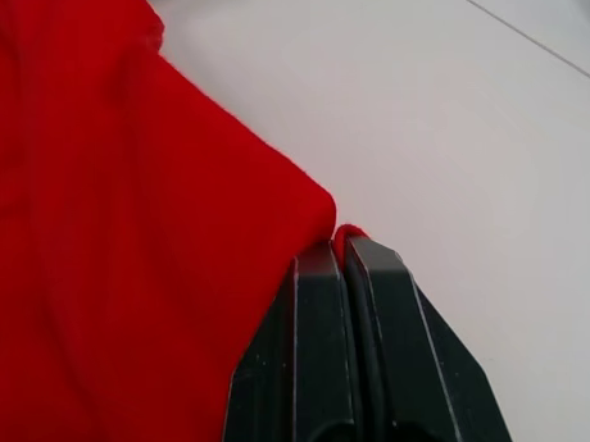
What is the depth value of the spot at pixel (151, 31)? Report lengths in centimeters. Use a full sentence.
The depth of the spot at pixel (151, 31) is 21.9 centimeters.
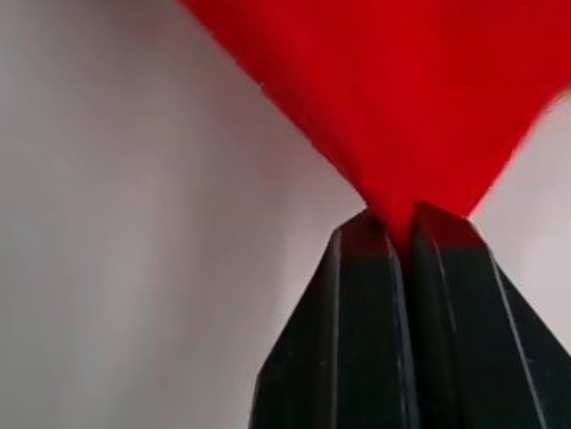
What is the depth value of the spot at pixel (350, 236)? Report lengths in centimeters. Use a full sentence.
The depth of the spot at pixel (350, 236) is 7.9 centimeters.
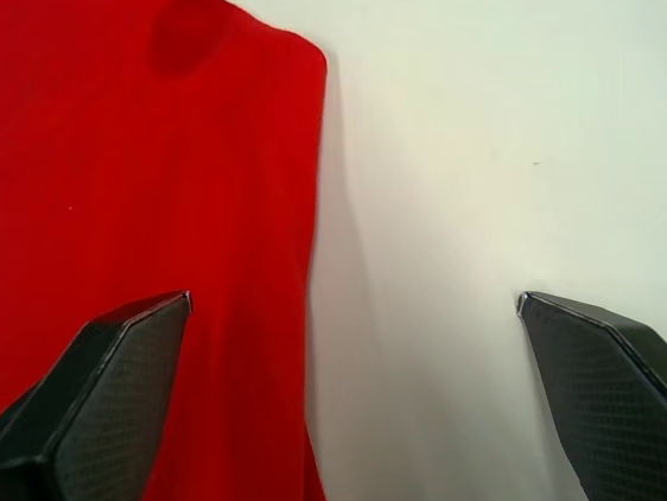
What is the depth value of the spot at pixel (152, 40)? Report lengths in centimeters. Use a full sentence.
The depth of the spot at pixel (152, 40) is 16.3 centimeters.
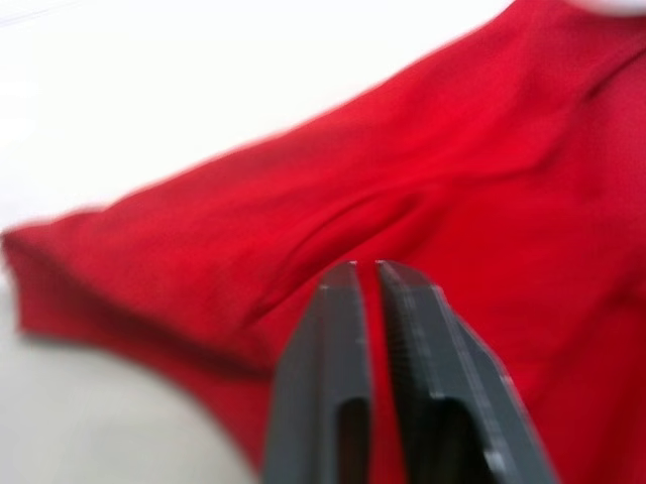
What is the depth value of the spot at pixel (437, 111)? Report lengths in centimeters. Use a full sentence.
The depth of the spot at pixel (437, 111) is 17.1 centimeters.
